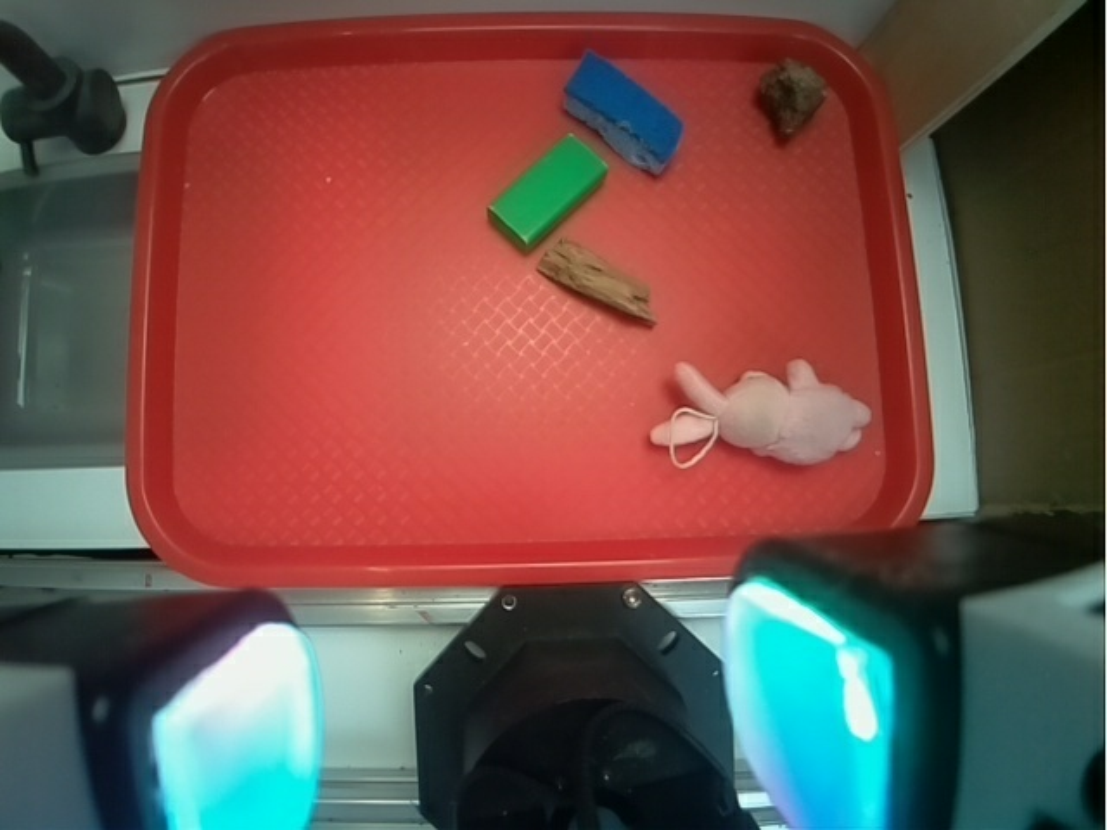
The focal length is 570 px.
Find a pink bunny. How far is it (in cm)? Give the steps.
Location: (801, 422)
Opposite edges: (673, 416), (868, 410)
Size in pixels = √((868 − 673)² + (416 − 410)²) = 195 px
Physical size ≈ 9.8 cm
Depth = focal length × physical size ÷ size in pixels = 570 × 9.8 ÷ 195 = 28.6 cm
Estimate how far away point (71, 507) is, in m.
0.295
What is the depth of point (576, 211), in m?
0.304
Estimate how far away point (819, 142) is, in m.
0.313
